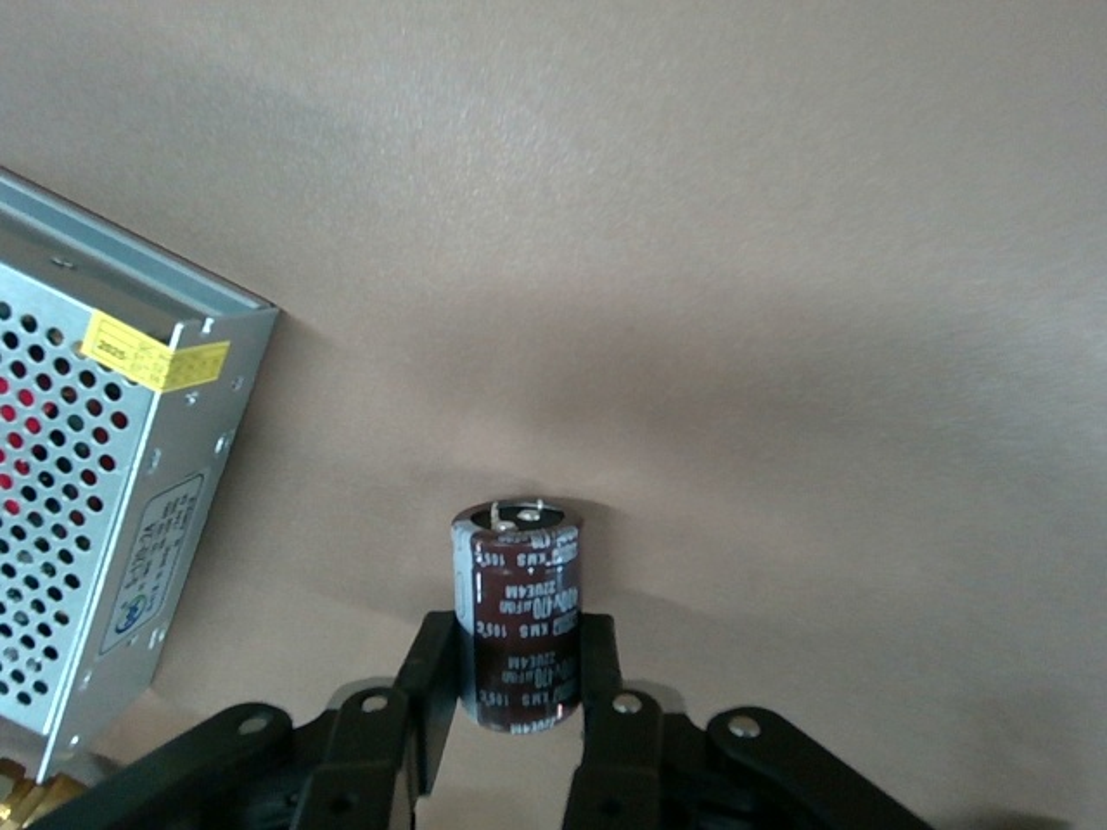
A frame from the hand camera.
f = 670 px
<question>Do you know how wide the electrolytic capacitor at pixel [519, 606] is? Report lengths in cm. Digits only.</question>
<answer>2.7</answer>
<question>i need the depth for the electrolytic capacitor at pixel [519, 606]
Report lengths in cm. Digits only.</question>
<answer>14.2</answer>
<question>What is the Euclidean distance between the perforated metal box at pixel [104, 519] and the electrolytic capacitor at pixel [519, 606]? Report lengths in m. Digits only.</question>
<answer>0.095</answer>
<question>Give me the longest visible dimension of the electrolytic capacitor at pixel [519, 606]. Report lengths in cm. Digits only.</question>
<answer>5.2</answer>
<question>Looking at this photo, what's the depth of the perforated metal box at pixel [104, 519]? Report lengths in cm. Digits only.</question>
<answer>14.8</answer>
